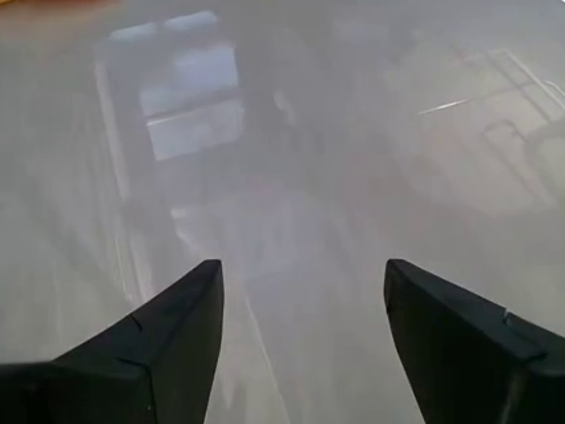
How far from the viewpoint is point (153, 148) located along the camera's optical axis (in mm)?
221

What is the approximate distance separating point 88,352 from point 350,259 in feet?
0.466

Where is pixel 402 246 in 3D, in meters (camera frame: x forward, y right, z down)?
(0.196, 0.053, 0.015)

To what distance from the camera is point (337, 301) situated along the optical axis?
181 mm

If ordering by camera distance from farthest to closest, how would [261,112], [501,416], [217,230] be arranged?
[261,112] > [217,230] > [501,416]

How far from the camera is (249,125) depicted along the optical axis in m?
0.232

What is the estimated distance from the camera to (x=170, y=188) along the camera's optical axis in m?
0.208

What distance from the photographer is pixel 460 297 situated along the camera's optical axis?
0.274 ft

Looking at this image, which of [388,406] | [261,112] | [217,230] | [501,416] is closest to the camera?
[501,416]

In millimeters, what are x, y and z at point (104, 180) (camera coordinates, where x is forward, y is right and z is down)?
(210, -88, -16)

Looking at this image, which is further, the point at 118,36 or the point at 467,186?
the point at 118,36

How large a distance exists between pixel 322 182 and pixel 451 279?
0.240ft

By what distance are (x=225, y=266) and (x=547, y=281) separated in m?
0.139

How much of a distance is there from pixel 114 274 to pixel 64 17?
0.199 meters

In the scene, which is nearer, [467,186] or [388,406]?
[388,406]

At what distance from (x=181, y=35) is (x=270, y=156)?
0.379 feet

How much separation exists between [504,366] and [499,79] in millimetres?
241

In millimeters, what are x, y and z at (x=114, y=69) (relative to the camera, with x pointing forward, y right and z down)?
(254, -101, -86)

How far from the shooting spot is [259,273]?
0.186 m

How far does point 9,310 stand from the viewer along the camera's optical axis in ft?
0.570

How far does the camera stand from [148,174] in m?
0.212

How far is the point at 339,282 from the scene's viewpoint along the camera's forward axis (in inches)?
7.30
